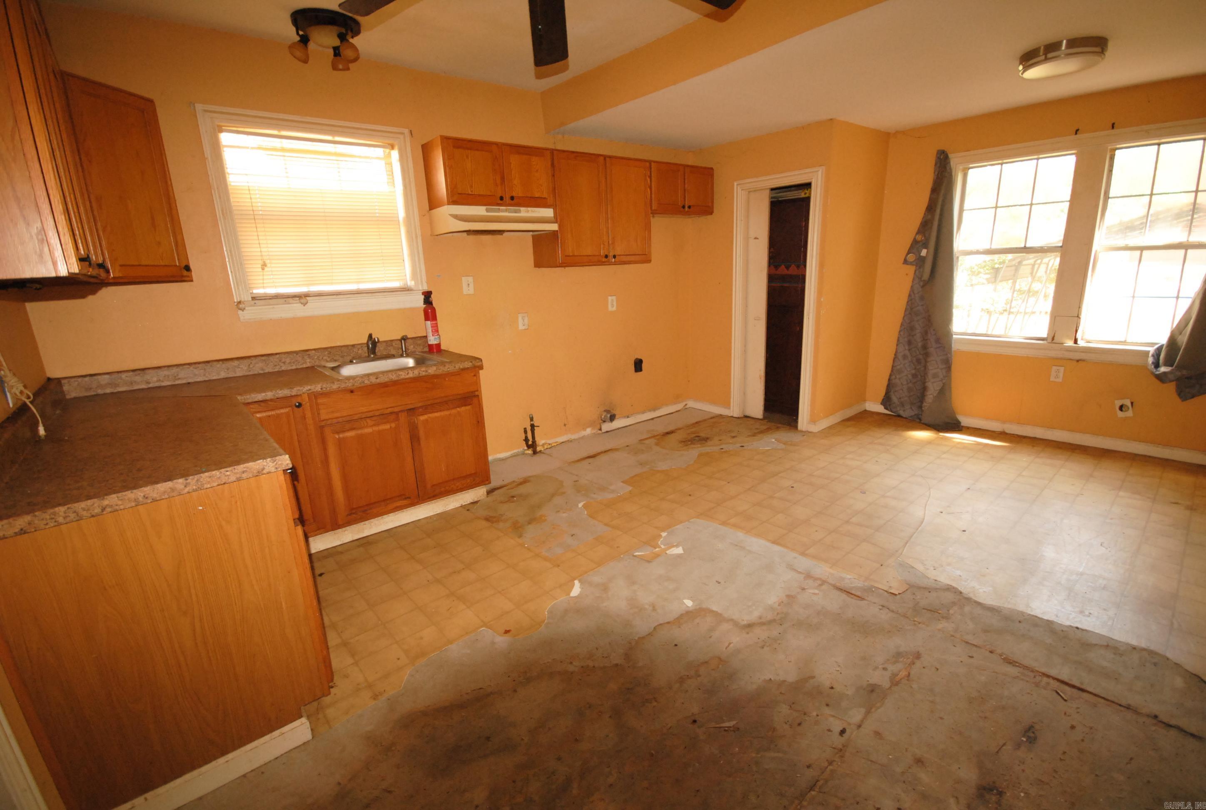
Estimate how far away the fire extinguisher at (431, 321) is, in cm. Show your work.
Edge pixels: (427, 290), (435, 352)
Real span ≈ 43.0 cm
Span in the image = √((435 − 427)² + (352 − 290)²) = 63 px
Focal length ≈ 500 px
Depth = focal length × real span / span in the image = 500 × 43.0 / 63 = 341.3 cm
